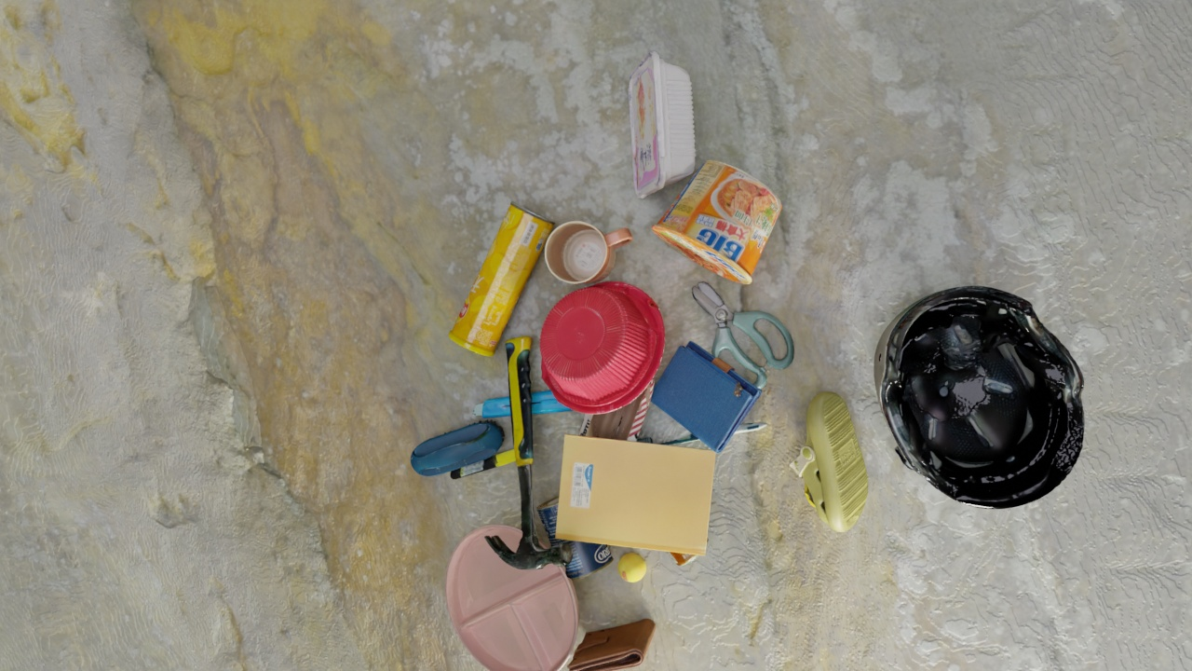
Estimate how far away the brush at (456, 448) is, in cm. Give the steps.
Edges: (411, 464), (503, 433)
Real size across the view ≈ 14.0 cm
Size in pixels = √((503 - 411)² + (464 - 433)²) = 97 px
Focal length ≈ 850 px
Distance from the camera = focal length × real size / size in pixels = 850 × 14.0 / 97 = 122.7 cm
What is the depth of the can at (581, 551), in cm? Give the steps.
Edges: (556, 498), (593, 571)
Real size across the view ≈ 11.7 cm
Size in pixels = √((593 - 556)² + (571 - 498)²) = 82 px
Distance from the camera = focal length × real size / size in pixels = 850 × 11.7 / 82 = 121.3 cm
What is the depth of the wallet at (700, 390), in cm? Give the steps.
Edges: (664, 369), (741, 422)
Real size across the view ≈ 12.7 cm
Size in pixels = √((741 - 664)² + (422 - 369)²) = 93 px
Distance from the camera = focal length × real size / size in pixels = 850 × 12.7 / 93 = 116.1 cm
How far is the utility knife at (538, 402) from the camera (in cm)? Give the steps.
Edges: (474, 414), (564, 405)
Real size across the view ≈ 13.1 cm
Size in pixels = √((564 - 474)² + (414 - 405)²) = 90 px
Distance from the camera = focal length × real size / size in pixels = 850 × 13.1 / 90 = 123.7 cm
